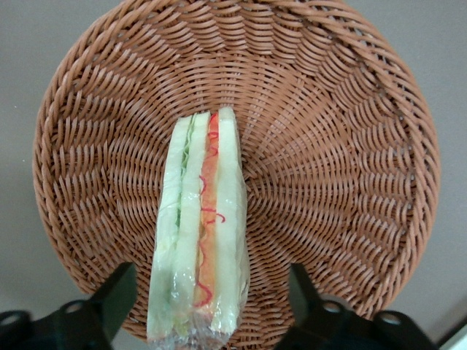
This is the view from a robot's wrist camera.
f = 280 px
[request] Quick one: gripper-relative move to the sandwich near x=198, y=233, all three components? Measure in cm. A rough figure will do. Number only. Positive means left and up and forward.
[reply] [1, 2, 1]
